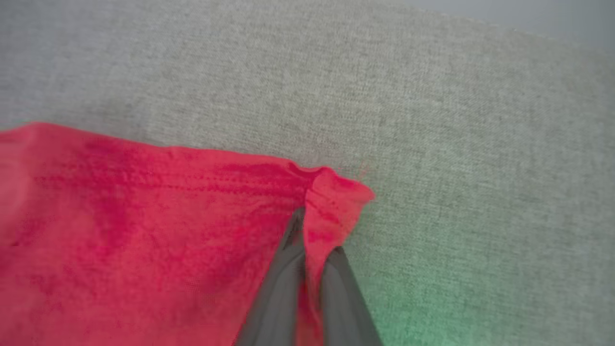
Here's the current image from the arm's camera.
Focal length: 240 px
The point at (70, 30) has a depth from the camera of fourteen centimetres.
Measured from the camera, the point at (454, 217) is eleven centimetres away.
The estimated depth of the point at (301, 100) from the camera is thirteen centimetres.
